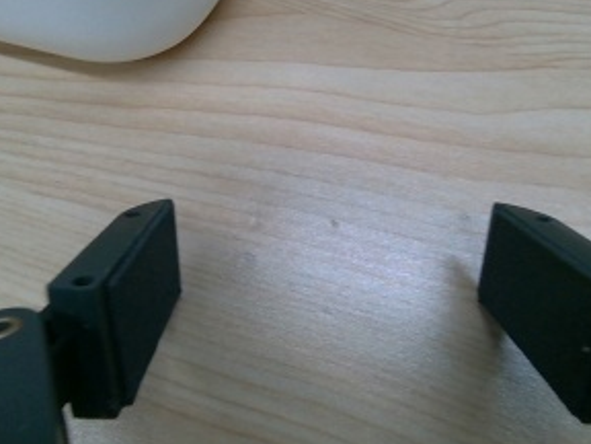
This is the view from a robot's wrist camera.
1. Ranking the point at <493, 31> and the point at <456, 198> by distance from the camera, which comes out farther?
point at <493, 31>
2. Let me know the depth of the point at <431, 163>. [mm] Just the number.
120
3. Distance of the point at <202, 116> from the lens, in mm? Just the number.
126
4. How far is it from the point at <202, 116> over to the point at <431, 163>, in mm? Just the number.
65
